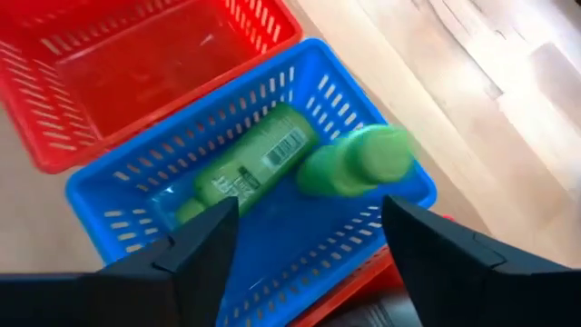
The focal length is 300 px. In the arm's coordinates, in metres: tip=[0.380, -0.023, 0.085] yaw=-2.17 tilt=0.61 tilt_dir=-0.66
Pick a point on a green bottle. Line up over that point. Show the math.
Green bottle: at (247, 171)
Where the gripper would land: (299, 224)
Error right in the image ≈ -0.033 m
Error up in the image ≈ 0.029 m
Image right, in the arm's axes = (cos(yaw), sin(yaw)) = (cos(-2.17), sin(-2.17)) = (-0.564, -0.826)
Image up, in the arm's axes = (-sin(yaw), cos(yaw)) = (0.826, -0.564)
Move = error right × image right + error up × image up = -0.033 × (-0.564, -0.826) + 0.029 × (0.826, -0.564) = (0.043, 0.011) m
Goal = tip + move = (0.380, -0.023) + (0.043, 0.011) = (0.423, -0.012) m
Length of the move = √(0.043² + 0.011²) = 0.044 m
Lined up already (within 0.02 m)? 0.044 ≥ 0.02, so no
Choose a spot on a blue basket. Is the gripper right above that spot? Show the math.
Blue basket: at (310, 237)
Where the gripper would land: (299, 224)
Error right in the image ≈ 0.006 m
Error up in the image ≈ -0.009 m
Image right, in the arm's axes = (cos(yaw), sin(yaw)) = (cos(-2.17), sin(-2.17)) = (-0.564, -0.826)
Image up, in the arm's axes = (-sin(yaw), cos(yaw)) = (0.826, -0.564)
Move = error right × image right + error up × image up = 0.006 × (-0.564, -0.826) + (-0.009) × (0.826, -0.564) = (-0.011, 0.000) m
Goal = tip + move = (0.380, -0.023) + (-0.011, 0.000) = (0.369, -0.023) m
Length of the move = √((-0.011)² + 0.000²) = 0.011 m
Lined up (within 0.02 m)? 0.011 < 0.02, so yes
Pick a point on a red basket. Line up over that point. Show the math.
Red basket: at (110, 62)
Where the gripper would land: (299, 224)
Error right in the image ≈ -0.136 m
Error up in the image ≈ 0.113 m
Image right, in the arm's axes = (cos(yaw), sin(yaw)) = (cos(-2.17), sin(-2.17)) = (-0.564, -0.826)
Image up, in the arm's axes = (-sin(yaw), cos(yaw)) = (0.826, -0.564)
Move = error right × image right + error up × image up = -0.136 × (-0.564, -0.826) + 0.113 × (0.826, -0.564) = (0.170, 0.049) m
Goal = tip + move = (0.380, -0.023) + (0.170, 0.049) = (0.550, 0.026) m
Length of the move = √(0.170² + 0.049²) = 0.177 m
Lined up already (within 0.02 m)? 0.177 ≥ 0.02, so no
